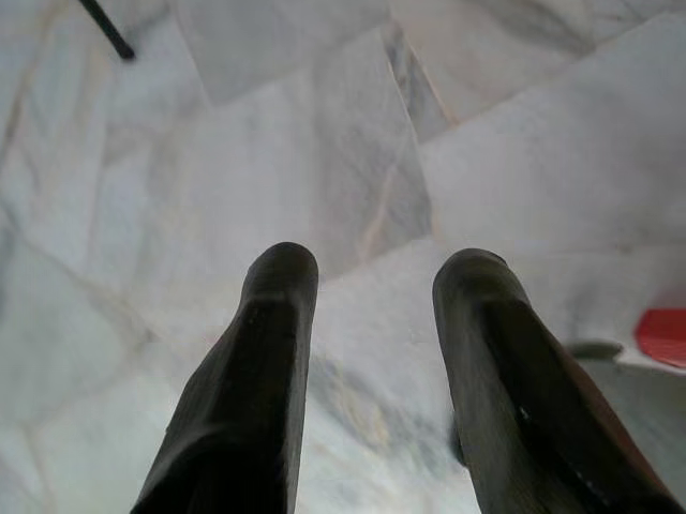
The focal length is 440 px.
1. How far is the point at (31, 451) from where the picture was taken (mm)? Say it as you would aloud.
seven hundred thirty-nine millimetres
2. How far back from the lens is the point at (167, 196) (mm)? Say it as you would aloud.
seven hundred nine millimetres
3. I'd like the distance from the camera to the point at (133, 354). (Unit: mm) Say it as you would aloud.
seven hundred four millimetres
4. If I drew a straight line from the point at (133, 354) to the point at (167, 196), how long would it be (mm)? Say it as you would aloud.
two hundred sixty-three millimetres
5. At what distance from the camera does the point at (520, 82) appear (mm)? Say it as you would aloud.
six hundred twenty-three millimetres
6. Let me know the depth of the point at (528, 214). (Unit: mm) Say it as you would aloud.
six hundred eleven millimetres
